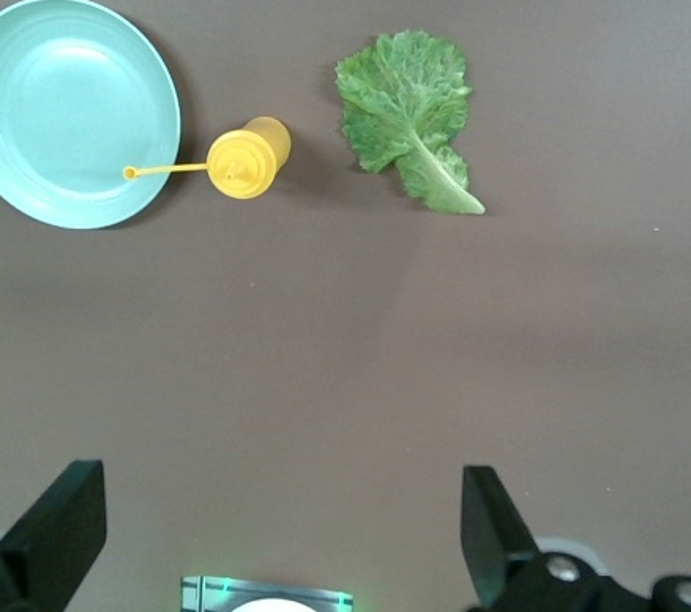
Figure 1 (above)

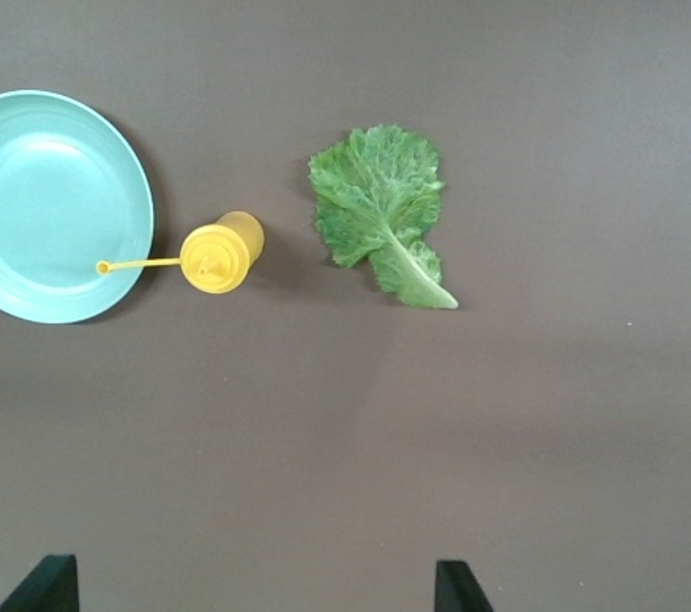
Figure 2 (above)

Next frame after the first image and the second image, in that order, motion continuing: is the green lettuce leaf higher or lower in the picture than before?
lower
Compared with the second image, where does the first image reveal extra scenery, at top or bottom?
bottom
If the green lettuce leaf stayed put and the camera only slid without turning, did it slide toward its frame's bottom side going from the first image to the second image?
no
